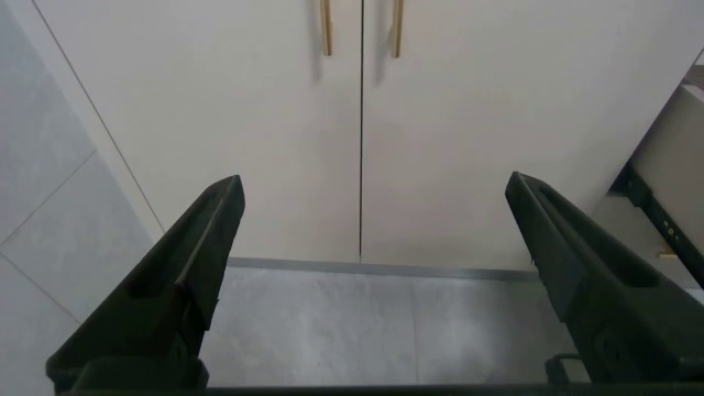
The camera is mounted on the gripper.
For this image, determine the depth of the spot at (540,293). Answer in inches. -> 30.9 inches
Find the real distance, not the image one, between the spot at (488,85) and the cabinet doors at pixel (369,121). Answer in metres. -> 0.164 metres
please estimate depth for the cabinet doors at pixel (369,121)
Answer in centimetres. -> 50.1 centimetres
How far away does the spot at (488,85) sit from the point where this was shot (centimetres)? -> 45.4 centimetres
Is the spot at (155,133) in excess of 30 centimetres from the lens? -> Yes
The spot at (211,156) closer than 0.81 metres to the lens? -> Yes
